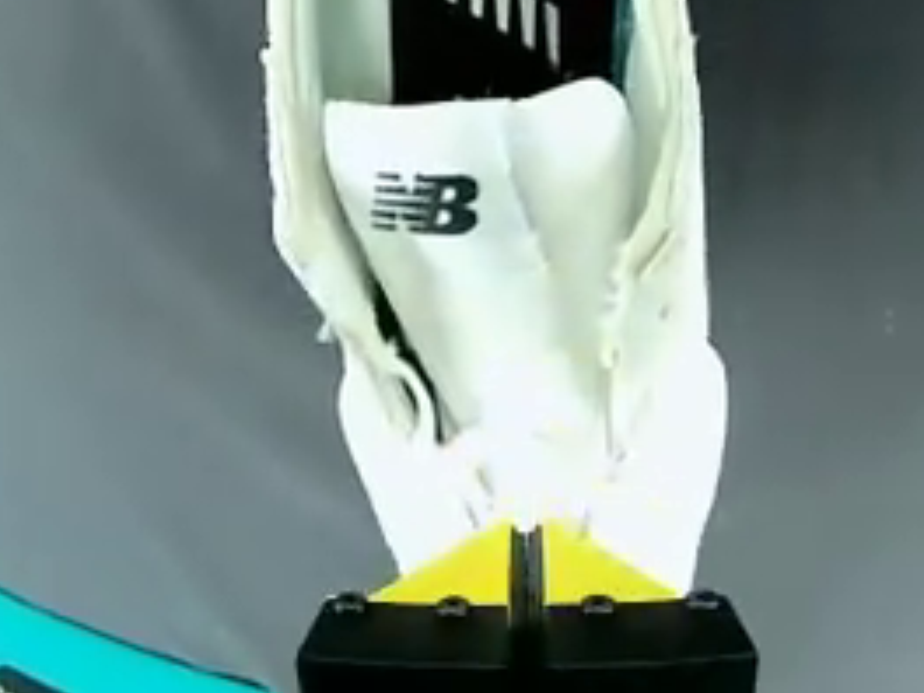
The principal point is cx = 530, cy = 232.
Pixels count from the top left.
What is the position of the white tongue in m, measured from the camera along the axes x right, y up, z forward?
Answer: (-0.007, 0.005, 0.115)
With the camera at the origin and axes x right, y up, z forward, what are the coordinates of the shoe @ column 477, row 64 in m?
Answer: (-0.013, 0.043, 0.175)
